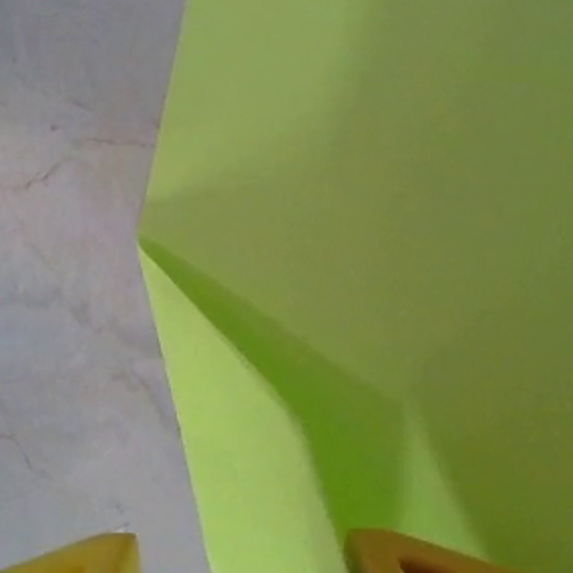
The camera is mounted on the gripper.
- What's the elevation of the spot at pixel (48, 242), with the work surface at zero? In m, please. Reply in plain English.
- It's 0.000 m up.
